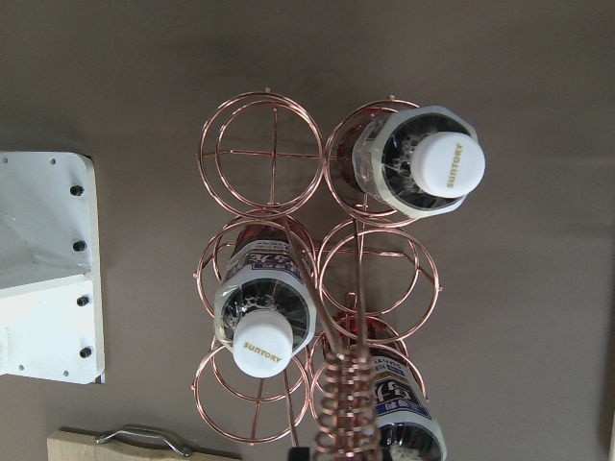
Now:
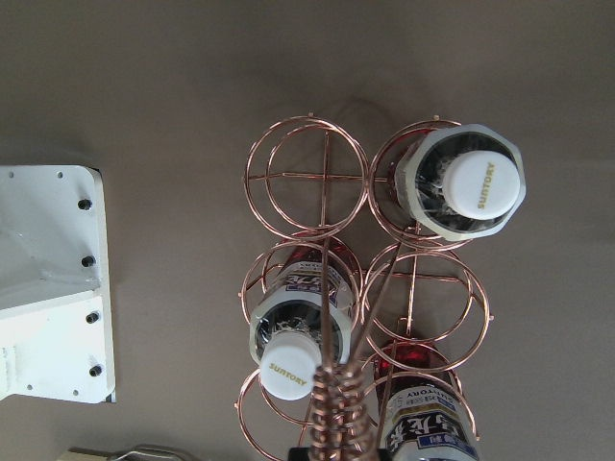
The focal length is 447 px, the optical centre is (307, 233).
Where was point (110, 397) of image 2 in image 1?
[99, 378]
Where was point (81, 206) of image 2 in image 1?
[73, 191]
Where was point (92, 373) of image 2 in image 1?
[82, 354]
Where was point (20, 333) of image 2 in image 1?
[13, 314]
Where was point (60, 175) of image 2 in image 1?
[52, 161]
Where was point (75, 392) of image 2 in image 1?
[65, 373]
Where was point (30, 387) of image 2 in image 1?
[21, 367]
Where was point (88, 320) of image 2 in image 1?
[79, 303]
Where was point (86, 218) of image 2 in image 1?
[78, 204]
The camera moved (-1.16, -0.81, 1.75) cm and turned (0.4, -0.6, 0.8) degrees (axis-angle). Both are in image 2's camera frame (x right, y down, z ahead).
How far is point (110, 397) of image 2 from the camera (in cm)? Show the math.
Match in image 1: (99, 378)
Lens distortion: small
With the camera's turn undone = (99, 378) rotated by (-0.4, 0.6, -0.8) degrees = (106, 384)
Disparity in y = 384 − 397 = -13 px
Pixels from centre = 384 − 233 = 151 px
Depth = (focal length × move down − pixels from centre × move ahead) ÷ disparity = (447 × (-0.81) − 151 × 1.75) ÷ (-13) = (-362.07 − 264.25) ÷ (-13) = -626.32 ÷ (-13) = 48.2 cm
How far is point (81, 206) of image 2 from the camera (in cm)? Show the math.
Match in image 1: (73, 191)
Lens distortion: small
With the camera's turn undone = (73, 191) rotated by (-0.4, 0.6, -0.8) degrees = (79, 198)
Disparity in y = 198 − 206 = -8 px, too small to triangulate
Depth ≈ 41.7 cm
